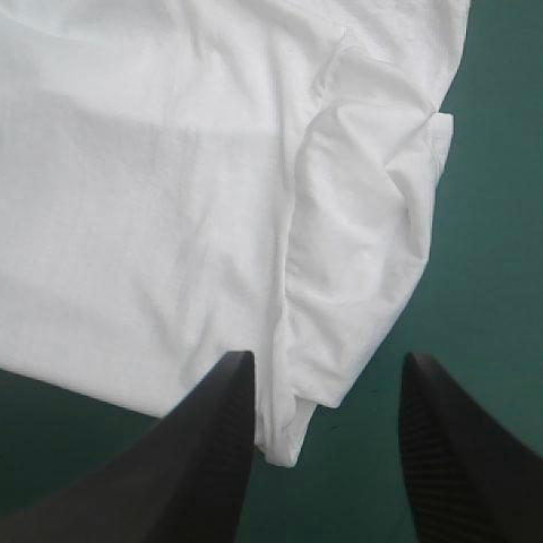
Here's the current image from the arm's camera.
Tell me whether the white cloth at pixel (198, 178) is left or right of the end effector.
left
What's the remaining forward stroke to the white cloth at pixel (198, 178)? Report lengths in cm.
22.6
